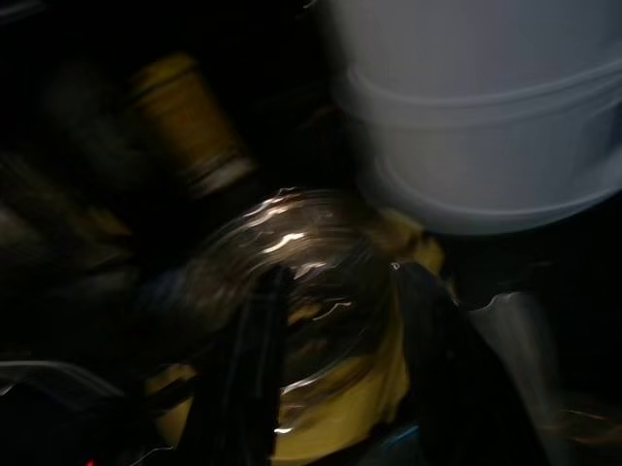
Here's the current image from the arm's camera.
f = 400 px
### Checking: how far is the point at column 438, row 169 from my camera right now?
(A) 20.2cm (B) 30.7cm
(B)

### Tell me how far into the scene the shiny bowl at pixel column 291, row 252 sits, measured from the camera.
(A) 15.3cm (B) 32.0cm
(B)

### how far the point at column 556, row 48 from the point at column 193, row 147
(A) 11.1cm (B) 24.2cm (C) 35.8cm (D) 16.4cm
(C)

### From where this photo was taken, how far away is the point at column 556, row 48?
(A) 21.2cm (B) 10.5cm
(A)

